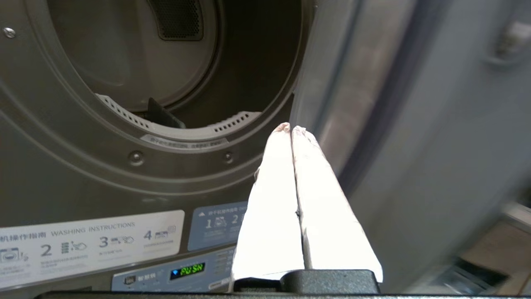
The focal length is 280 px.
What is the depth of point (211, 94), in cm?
94.7
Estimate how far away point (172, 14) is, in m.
0.942
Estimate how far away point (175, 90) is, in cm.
98.4
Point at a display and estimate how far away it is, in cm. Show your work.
Location: (177, 273)
Endpoints: (170, 275), (204, 266)
Apparent span = √((204 − 170)² + (275 − 266)²) = 35 px
Physical span ≈ 6.7 cm
Depth = focal length × physical span ÷ apparent span = 280 × 6.7 ÷ 35 = 53.6 cm
